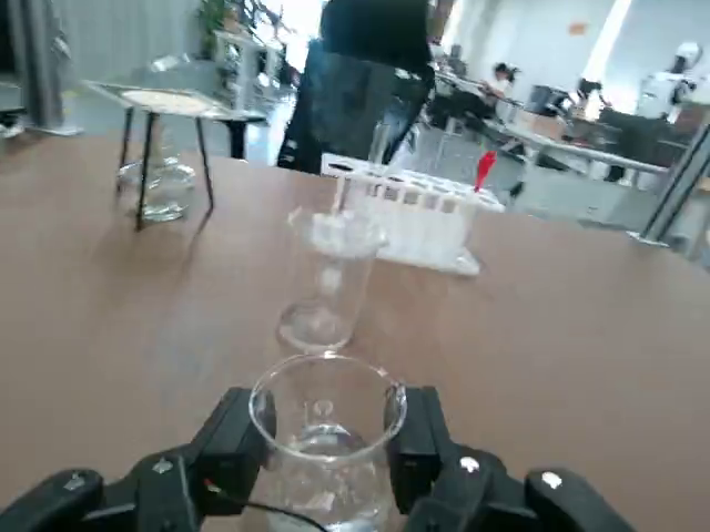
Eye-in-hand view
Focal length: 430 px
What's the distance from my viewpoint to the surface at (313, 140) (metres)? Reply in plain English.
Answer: The surface at (313, 140) lies at roughly 1.52 m from the camera.
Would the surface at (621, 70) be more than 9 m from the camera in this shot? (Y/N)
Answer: N.
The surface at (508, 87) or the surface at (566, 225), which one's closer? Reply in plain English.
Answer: Of the surface at (566, 225) and the surface at (508, 87), the shallower in depth is the surface at (566, 225).
